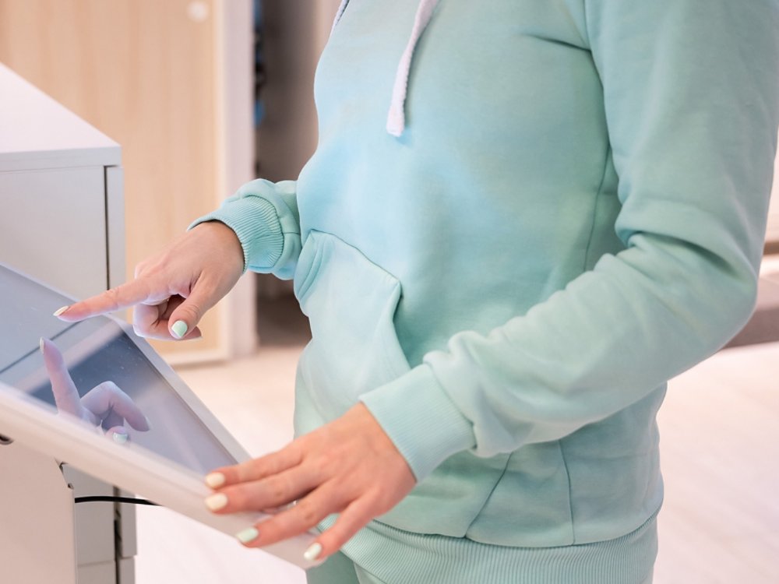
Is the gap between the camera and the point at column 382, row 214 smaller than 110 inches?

yes

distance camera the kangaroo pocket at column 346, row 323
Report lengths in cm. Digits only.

153.2

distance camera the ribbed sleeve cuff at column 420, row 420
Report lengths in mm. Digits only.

1310

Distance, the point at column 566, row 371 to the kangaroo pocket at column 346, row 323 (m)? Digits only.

0.290

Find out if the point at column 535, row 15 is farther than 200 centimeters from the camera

no

